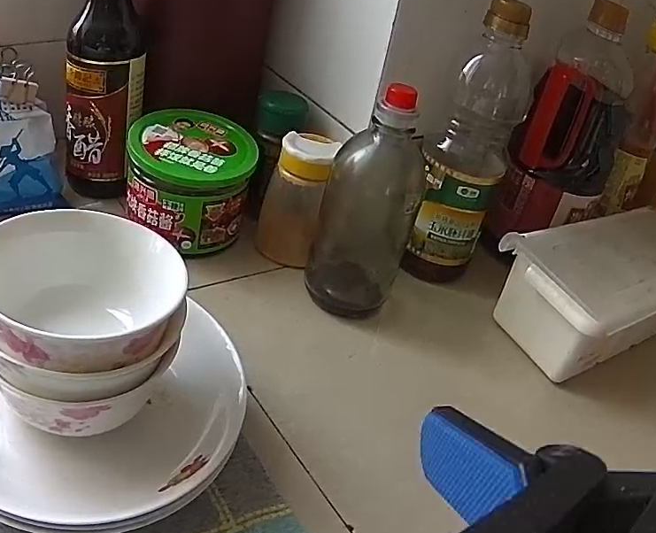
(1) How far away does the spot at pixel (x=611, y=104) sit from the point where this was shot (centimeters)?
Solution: 52.3 cm
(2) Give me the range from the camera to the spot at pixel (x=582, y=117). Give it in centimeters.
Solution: 53.1 cm
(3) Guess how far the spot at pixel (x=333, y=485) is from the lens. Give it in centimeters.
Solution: 37.3 cm
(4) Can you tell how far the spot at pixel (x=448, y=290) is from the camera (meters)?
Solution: 0.556 m
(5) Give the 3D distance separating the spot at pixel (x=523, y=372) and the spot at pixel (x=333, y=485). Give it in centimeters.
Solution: 19.7 cm
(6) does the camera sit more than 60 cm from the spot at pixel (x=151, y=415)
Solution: nope
